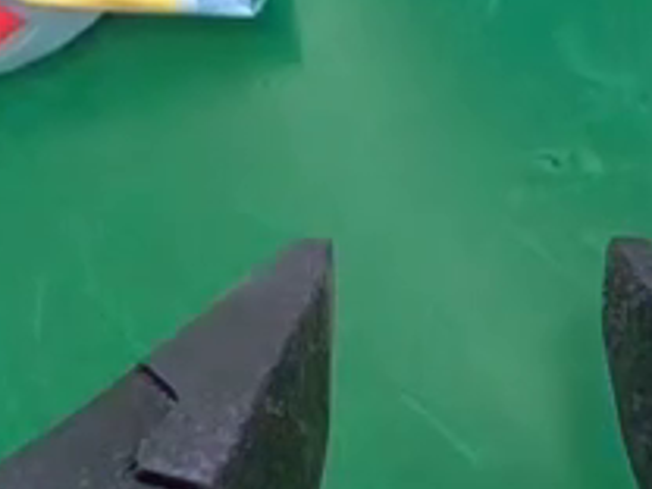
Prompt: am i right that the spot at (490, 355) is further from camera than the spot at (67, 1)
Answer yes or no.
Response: No

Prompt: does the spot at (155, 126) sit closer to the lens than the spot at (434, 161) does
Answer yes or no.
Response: No

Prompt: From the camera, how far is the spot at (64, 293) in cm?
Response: Approx. 22 centimeters

